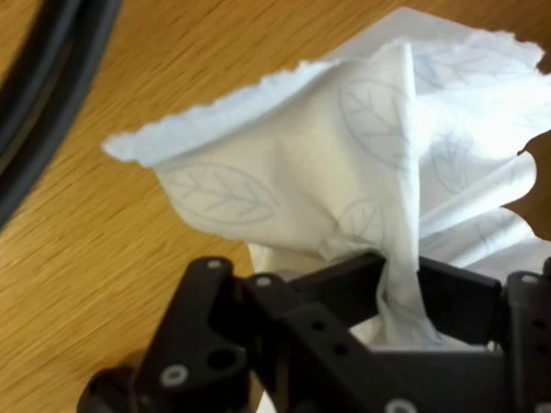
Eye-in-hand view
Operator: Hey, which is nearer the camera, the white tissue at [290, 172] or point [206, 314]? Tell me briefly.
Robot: Point [206, 314] is closest.
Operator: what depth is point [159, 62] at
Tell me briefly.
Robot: Approximately 22.5cm.
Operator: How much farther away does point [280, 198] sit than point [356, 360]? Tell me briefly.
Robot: Something like 7.3cm.
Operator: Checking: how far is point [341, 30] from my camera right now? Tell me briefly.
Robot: Looks like 22.5cm.
